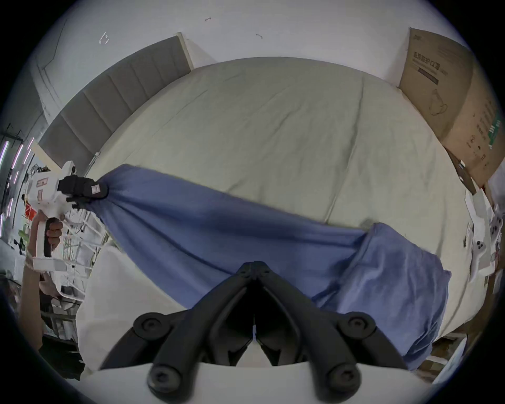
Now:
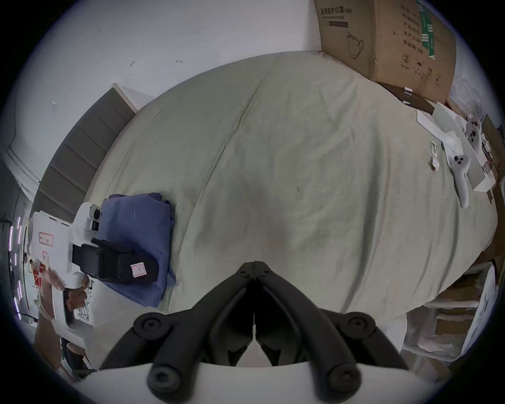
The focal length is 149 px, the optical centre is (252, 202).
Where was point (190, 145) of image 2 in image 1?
[298, 134]
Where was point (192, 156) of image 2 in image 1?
[304, 149]
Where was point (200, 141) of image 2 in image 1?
[312, 135]
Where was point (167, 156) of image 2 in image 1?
[261, 132]
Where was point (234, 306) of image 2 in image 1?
on the gripper
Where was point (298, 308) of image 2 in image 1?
on the gripper
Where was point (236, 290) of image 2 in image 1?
on the gripper
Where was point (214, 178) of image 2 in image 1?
[340, 193]
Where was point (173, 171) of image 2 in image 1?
[277, 156]
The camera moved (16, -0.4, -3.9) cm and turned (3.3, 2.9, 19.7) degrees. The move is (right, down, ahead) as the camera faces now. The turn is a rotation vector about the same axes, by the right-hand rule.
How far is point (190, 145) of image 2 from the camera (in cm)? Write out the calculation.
Same point in image 1: (298, 134)
Lens distortion: too large to triangulate
Estimated depth ≈ 29.1 cm
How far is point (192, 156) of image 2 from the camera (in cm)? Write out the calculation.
Same point in image 1: (304, 149)
Lens distortion: too large to triangulate
Estimated depth ≈ 27.0 cm
